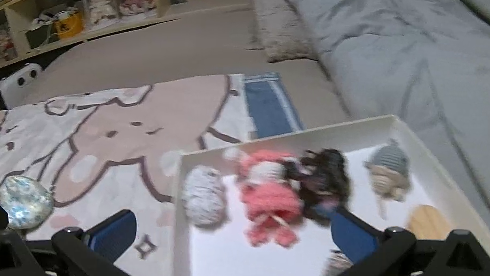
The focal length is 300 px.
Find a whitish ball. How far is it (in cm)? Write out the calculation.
Location: (203, 196)
Edges: (180, 197), (225, 197)
Size in the image = 225 − 180 = 45 px
Real size ≈ 5.4 cm
Distance = focal length × real size / size in the image = 300 × 5.4 / 45 = 36.0 cm
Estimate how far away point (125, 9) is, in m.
1.125
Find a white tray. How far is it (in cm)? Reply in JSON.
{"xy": [441, 173], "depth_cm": 29.9}
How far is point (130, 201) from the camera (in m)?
0.402
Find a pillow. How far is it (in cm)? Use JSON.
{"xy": [278, 25], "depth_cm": 75.9}
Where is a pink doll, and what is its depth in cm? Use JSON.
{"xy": [270, 196], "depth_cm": 32.4}
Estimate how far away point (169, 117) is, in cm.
55.7
